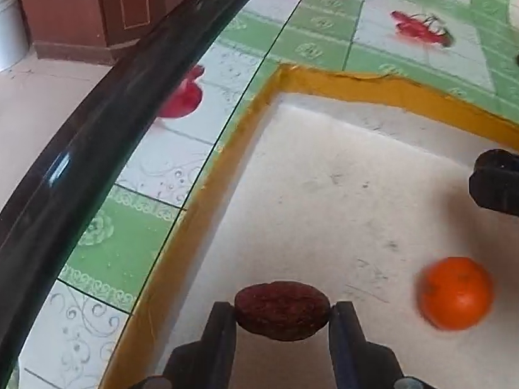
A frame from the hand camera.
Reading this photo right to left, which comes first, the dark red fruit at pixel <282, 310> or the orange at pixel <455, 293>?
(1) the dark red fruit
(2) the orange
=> 2
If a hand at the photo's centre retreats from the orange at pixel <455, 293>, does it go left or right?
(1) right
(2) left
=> 2
